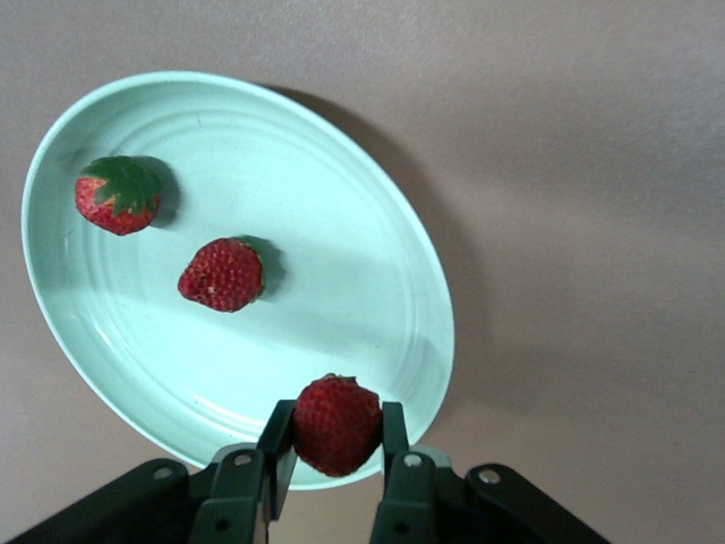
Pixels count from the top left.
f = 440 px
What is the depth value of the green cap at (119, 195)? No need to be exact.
~7 in

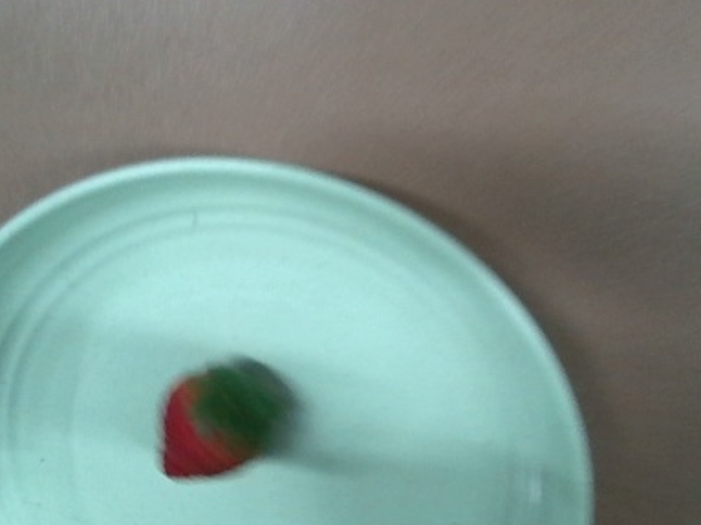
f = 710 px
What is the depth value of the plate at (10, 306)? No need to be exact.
~8 in

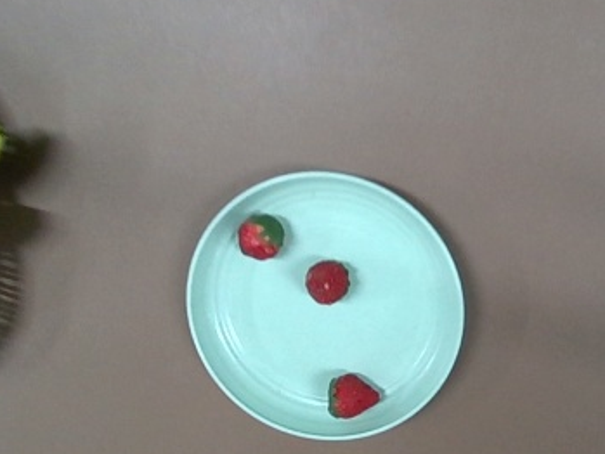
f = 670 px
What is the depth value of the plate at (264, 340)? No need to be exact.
~20 in

